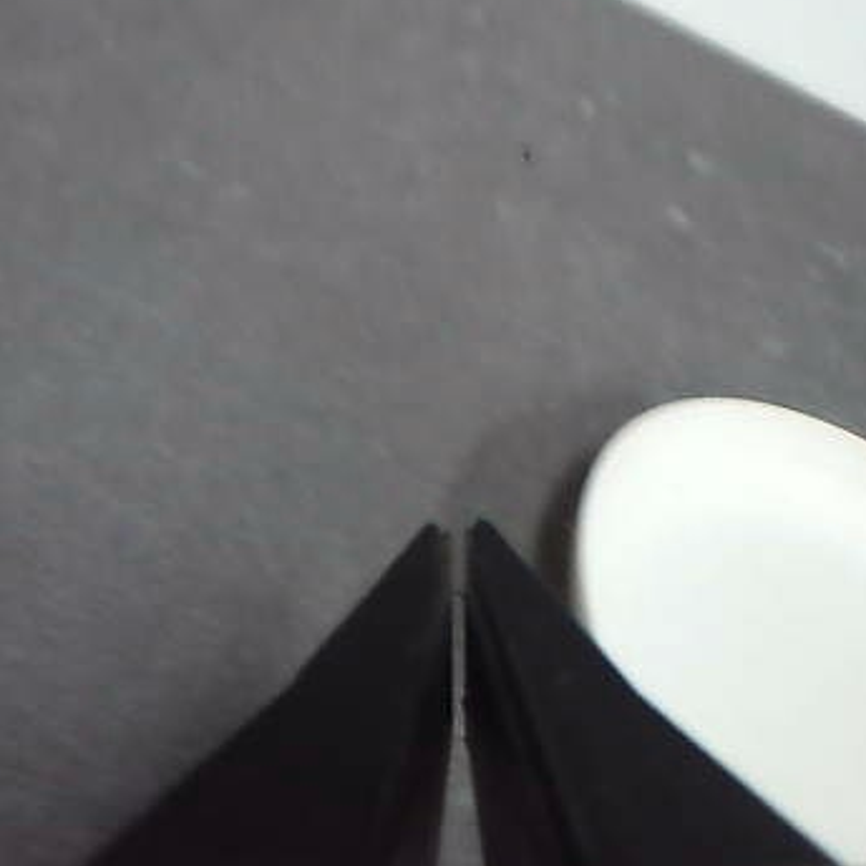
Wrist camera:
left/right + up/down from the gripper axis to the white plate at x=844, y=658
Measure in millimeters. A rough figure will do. right by 108 mm / down by 143 mm
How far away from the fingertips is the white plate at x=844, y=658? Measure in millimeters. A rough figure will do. 242 mm
